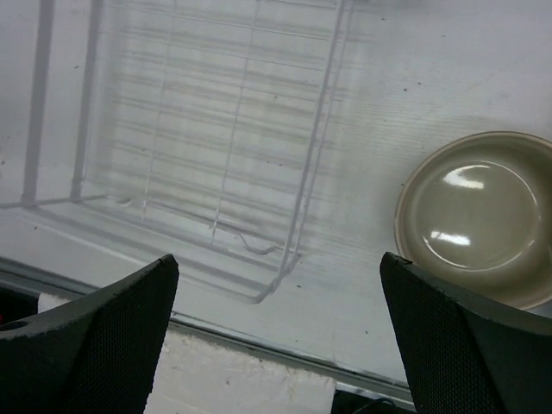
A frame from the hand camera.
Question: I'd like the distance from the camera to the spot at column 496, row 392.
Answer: Roughly 7.1 cm.

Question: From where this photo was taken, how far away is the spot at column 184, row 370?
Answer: Roughly 41.3 cm.

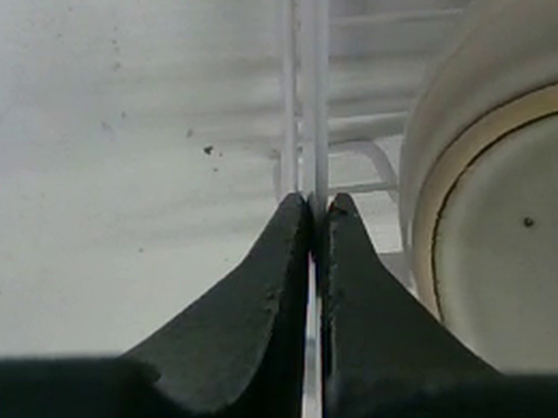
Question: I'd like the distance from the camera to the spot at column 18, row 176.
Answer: Roughly 25.9 cm.

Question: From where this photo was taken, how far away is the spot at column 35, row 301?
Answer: Roughly 29.7 cm.

